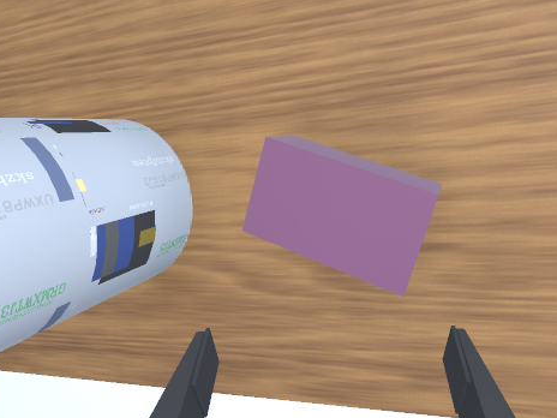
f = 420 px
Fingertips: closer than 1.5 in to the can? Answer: No
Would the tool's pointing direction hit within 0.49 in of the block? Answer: No
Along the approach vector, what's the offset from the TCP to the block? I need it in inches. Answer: About 1.3 in
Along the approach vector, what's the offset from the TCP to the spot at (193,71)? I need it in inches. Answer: About 3.8 in
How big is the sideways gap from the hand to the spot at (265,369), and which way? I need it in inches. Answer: 1.1 in left
